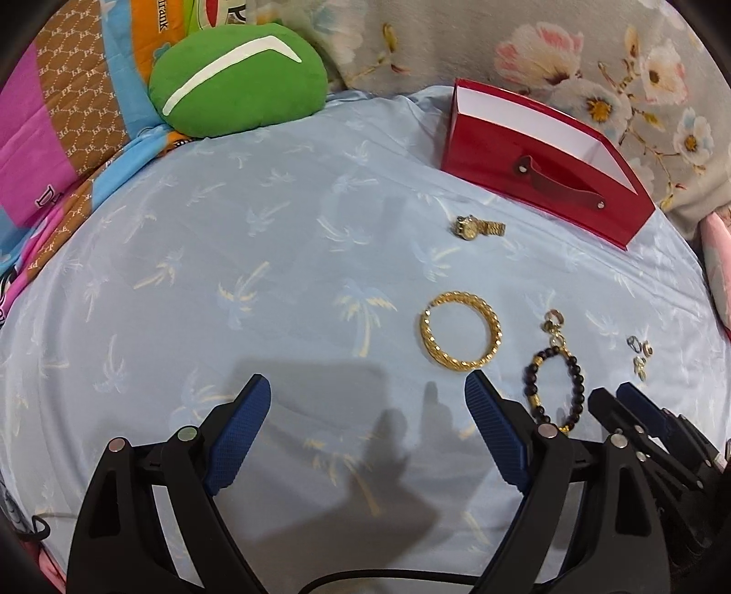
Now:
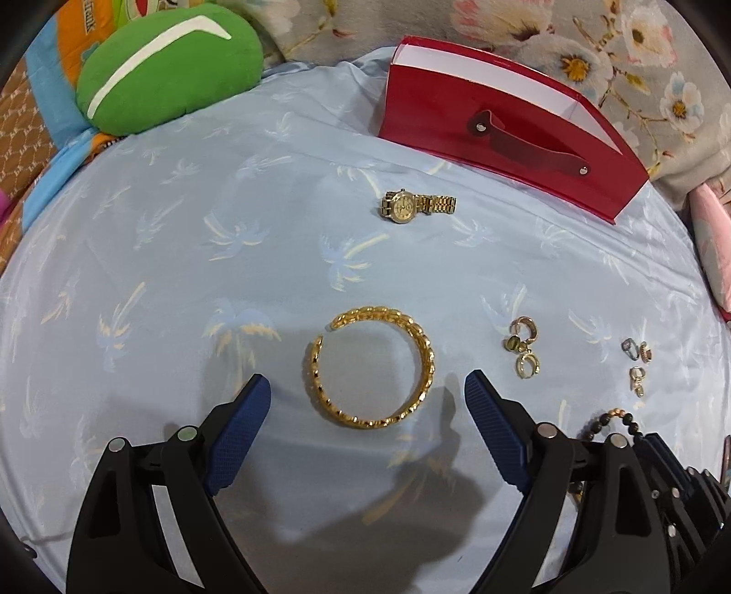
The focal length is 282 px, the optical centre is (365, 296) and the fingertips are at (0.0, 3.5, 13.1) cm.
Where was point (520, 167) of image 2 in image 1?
[551, 201]
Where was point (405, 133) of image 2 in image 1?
[464, 169]
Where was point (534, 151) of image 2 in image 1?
[562, 190]
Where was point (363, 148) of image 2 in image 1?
[433, 179]
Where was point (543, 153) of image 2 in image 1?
[569, 191]
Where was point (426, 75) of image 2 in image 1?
[483, 124]
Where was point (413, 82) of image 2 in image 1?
[473, 129]
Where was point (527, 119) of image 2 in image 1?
[557, 163]
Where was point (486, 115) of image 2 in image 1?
[527, 160]
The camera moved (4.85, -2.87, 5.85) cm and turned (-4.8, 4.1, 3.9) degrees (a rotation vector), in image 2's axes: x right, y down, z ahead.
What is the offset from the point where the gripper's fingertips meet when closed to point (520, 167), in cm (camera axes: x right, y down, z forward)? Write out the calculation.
Same point in image 1: (551, 201)
Lens distortion: too large to triangulate
Depth by eye ≈ 24.4 cm
Right of the camera ≈ 16.4 cm
Down from the camera ≈ -13.8 cm
From the fingertips = (right, down, depth) - fingertips = (16.4, -13.8, 24.4) - (0.0, 3.5, 13.1) = (16.4, -17.3, 11.3) cm
If I closed now, would that point be between the fingertips? no
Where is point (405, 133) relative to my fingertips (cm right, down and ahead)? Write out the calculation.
Same point in image 1: (464, 169)
Lens distortion: too large to triangulate
Depth by eye ≈ 24.9 cm
Right of the camera ≈ 4.1 cm
Down from the camera ≈ -16.4 cm
From the fingertips = (right, down, depth) - fingertips = (4.1, -16.4, 24.9) - (0.0, 3.5, 13.1) = (4.1, -19.9, 11.8) cm
If I closed now, would that point be between the fingertips? no
